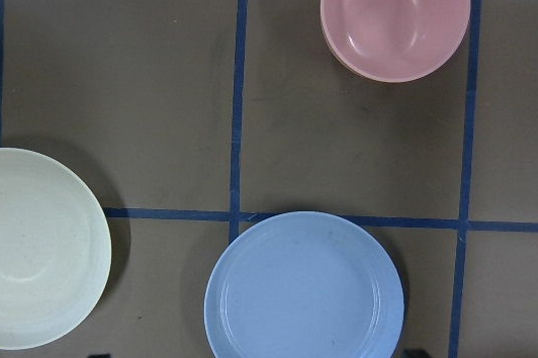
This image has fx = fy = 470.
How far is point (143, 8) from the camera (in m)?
0.479
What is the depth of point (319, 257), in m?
0.490
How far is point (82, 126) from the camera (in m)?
0.484
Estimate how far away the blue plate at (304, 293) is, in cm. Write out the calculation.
Real span ≈ 20.3 cm
Opposite edges: (204, 309), (402, 309)
Span in pixels = 402 − 204 = 198 px
Distance from the camera = focal length × real span / span in pixels = 470 × 20.3 / 198 = 48.2 cm
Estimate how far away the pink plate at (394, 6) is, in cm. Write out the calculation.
Real span ≈ 13.8 cm
Opposite edges: (321, 16), (468, 16)
Span in pixels = 468 − 321 = 147 px
Distance from the camera = focal length × real span / span in pixels = 470 × 13.8 / 147 = 44.1 cm
